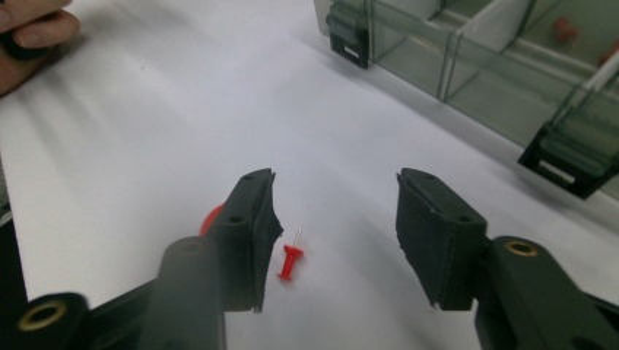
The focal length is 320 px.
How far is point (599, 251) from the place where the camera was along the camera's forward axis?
0.380ft

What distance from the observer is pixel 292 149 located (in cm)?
16.6

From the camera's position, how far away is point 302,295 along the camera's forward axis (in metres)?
0.128

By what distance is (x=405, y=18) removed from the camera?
0.140m

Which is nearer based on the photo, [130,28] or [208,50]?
[208,50]

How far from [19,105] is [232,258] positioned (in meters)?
0.268

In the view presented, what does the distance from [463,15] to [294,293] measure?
186 millimetres

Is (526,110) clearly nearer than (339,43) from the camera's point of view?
Yes

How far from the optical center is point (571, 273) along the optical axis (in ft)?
0.374

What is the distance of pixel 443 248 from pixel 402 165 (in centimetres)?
8.2

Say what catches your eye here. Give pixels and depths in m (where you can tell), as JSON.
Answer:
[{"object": "red pushpin", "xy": [289, 261], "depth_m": 0.130}, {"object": "white tabletop", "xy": [148, 146], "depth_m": 0.188}, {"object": "clear grey compartment box", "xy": [469, 66]}]

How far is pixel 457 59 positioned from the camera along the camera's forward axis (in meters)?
0.133

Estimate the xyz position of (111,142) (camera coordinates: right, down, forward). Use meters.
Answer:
(-0.122, -0.020, 0.196)

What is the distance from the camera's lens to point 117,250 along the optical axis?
0.156 m

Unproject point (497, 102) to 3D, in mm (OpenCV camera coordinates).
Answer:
(79, -30, 132)

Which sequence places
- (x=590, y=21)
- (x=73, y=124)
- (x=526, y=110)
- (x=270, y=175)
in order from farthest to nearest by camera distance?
(x=73, y=124), (x=590, y=21), (x=526, y=110), (x=270, y=175)

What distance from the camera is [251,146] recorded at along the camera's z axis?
17.2 centimetres

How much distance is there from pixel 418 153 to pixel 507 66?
0.050 m
